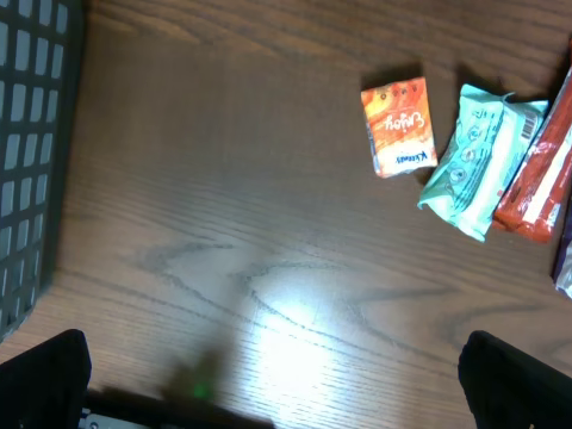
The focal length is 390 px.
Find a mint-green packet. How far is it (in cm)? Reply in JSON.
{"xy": [497, 124], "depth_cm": 30.4}
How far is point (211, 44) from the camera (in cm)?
35.2
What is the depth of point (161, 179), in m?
0.380
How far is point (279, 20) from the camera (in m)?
0.343
